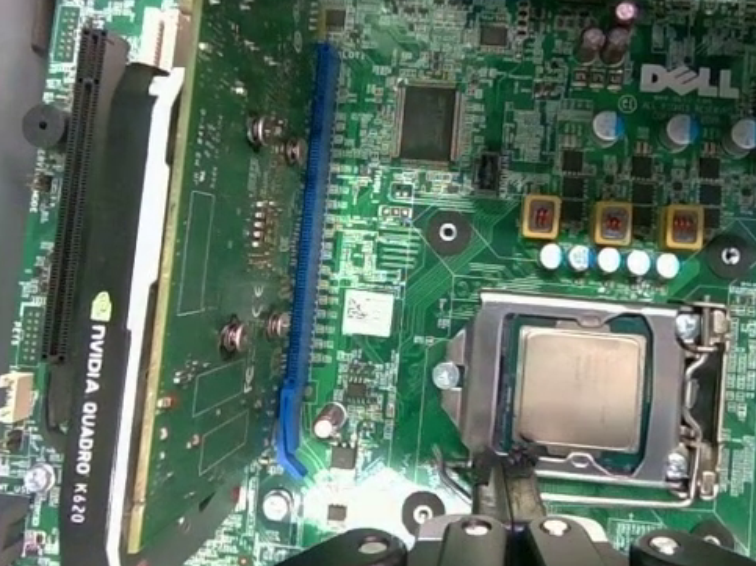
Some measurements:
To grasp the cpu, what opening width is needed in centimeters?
3.2 centimetres
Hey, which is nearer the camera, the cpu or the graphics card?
the graphics card
